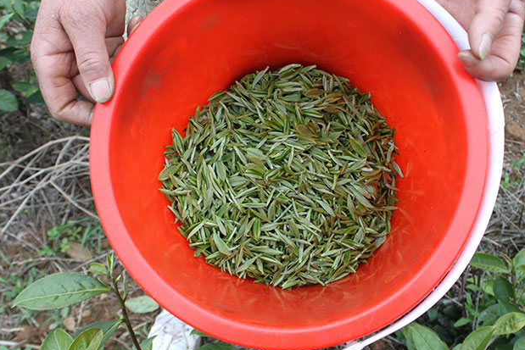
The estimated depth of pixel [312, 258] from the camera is 22 inches.
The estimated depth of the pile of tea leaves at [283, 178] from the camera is 23 inches.
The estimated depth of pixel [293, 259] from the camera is 21 inches.
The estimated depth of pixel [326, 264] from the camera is 21 inches.
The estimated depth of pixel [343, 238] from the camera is 22 inches.
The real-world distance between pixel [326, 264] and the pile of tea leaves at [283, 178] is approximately 3 inches.
